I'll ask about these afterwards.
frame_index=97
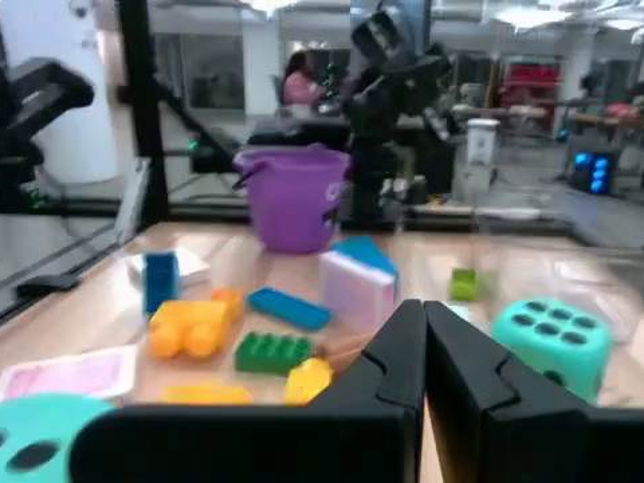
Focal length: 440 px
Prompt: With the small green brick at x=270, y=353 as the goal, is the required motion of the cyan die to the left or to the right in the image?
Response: left

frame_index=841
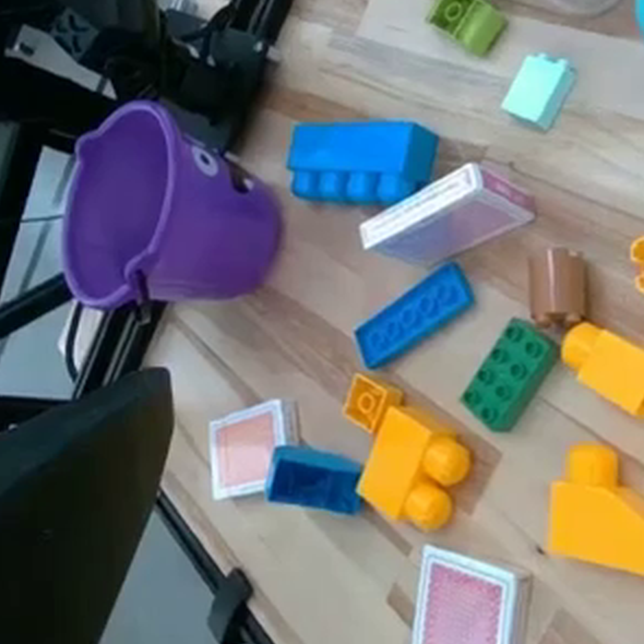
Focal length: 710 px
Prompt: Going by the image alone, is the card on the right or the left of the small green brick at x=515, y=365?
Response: left

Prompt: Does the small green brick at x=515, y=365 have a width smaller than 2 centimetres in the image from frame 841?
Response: nope

